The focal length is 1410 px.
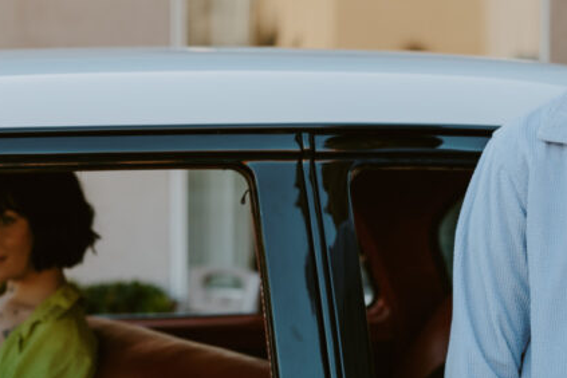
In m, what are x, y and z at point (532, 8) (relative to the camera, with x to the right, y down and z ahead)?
(1.36, -0.98, 7.58)

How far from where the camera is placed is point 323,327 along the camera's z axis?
222 centimetres

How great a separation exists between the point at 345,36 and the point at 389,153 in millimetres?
5580

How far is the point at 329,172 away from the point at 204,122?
8.5 inches

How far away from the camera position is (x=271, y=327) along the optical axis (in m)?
2.22

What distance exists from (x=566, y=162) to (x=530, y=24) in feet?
18.8

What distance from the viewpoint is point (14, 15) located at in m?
7.92

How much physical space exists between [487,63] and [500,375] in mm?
776

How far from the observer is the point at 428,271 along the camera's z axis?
2.95m

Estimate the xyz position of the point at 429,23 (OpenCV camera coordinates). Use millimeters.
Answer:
(809, -917, 7737)

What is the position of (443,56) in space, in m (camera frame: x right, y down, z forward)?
(0.31, -0.26, 2.73)

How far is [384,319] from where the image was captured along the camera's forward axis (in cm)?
304

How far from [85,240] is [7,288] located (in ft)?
0.87

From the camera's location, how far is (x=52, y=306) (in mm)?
3084

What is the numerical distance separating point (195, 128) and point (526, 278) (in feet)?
1.89

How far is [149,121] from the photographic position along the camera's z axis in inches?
88.0

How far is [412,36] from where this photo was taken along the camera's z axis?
7743mm

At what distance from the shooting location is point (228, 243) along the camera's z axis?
805cm
